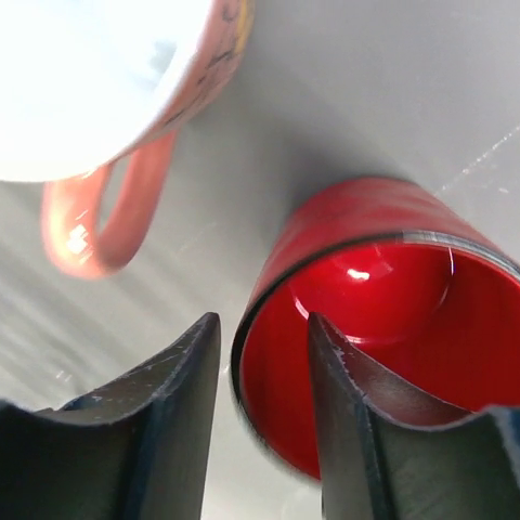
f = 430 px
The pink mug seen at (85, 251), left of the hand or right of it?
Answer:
Left
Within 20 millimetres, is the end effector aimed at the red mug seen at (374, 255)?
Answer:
No
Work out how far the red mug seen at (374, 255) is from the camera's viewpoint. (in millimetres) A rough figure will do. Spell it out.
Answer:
One hundred eighty-four millimetres
